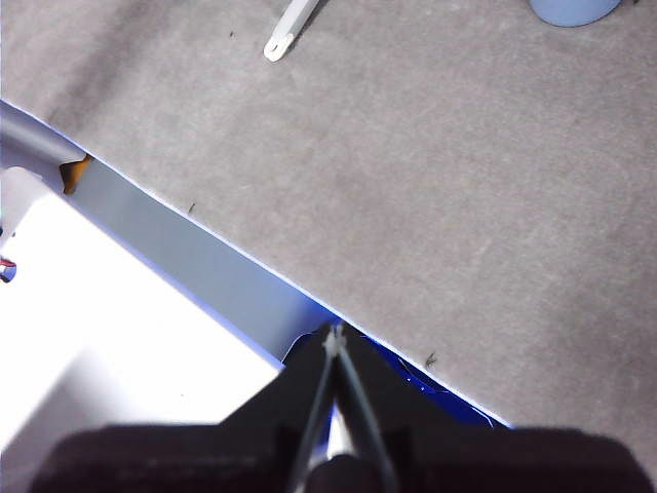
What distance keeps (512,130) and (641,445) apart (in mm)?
182

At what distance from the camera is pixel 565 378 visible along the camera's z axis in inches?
9.52

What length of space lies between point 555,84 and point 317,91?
6.40 inches

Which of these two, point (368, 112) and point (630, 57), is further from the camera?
point (368, 112)

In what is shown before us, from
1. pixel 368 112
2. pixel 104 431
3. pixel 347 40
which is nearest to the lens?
pixel 104 431

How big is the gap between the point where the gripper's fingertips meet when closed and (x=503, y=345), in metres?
0.157

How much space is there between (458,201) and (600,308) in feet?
0.318

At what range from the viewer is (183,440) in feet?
0.182

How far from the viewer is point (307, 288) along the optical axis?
1.020ft

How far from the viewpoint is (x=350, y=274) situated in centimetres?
30.2

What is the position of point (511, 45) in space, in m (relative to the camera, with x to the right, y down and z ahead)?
(0.113, -0.128, 0.300)

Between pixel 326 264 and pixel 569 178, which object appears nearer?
pixel 569 178

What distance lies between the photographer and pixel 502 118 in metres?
0.290

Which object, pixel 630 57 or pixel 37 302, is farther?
pixel 37 302

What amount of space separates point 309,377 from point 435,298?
0.631ft

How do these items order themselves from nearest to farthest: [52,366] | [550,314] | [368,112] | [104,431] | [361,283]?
[104,431]
[550,314]
[361,283]
[368,112]
[52,366]

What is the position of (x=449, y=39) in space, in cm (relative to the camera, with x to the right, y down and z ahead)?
(7.7, -14.1, 31.8)

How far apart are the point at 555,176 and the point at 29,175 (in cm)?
47.8

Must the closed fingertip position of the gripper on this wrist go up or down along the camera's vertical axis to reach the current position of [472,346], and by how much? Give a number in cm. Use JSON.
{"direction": "down", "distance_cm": 3.2}

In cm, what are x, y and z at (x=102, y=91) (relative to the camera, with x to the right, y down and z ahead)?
(-22.5, -14.7, 44.6)

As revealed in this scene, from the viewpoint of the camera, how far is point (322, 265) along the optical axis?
31.1cm

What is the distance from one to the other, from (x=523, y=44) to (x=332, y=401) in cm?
27.2

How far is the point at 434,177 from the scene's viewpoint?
0.975 feet

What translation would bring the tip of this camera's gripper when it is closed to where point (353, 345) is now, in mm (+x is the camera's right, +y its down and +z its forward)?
(4, -1, -21)

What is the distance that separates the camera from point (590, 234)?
0.835 feet

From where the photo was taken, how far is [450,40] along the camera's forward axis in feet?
1.042

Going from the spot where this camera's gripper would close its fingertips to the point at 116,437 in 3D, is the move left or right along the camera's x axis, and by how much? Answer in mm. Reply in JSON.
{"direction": "left", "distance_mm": 26}
